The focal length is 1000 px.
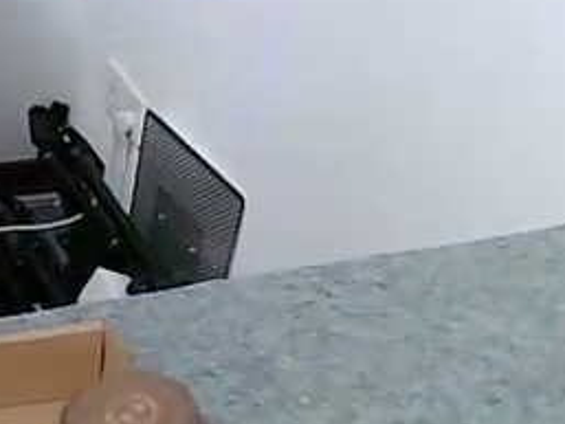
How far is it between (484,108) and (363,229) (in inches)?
8.77

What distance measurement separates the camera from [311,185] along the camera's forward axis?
1188mm

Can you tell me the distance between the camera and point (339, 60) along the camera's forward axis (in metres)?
1.115

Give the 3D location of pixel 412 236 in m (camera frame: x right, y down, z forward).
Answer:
(0.130, 0.025, 1.038)

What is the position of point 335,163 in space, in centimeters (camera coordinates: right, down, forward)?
(5.8, -5.3, 114.5)

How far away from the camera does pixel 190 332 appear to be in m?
0.593

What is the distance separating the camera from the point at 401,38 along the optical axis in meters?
1.020

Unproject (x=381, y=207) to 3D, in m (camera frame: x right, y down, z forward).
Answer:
(0.103, -0.004, 1.079)

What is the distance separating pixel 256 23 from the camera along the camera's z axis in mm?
1253

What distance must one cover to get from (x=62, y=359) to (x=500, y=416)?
0.235 m

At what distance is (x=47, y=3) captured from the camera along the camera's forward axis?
5.490ft

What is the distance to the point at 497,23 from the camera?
2.970 ft

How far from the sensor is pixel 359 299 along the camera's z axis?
63.1 cm

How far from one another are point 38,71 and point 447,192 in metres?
0.952

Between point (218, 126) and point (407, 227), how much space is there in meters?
0.408

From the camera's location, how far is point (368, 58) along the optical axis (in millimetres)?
1071
